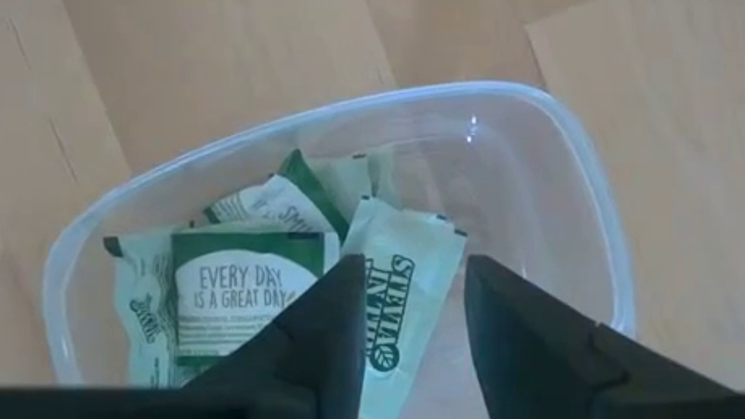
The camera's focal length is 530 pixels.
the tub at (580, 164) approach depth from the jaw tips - 35 millimeters.
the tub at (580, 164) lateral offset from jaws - 47 millimeters to the right.
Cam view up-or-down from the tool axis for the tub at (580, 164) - Up.
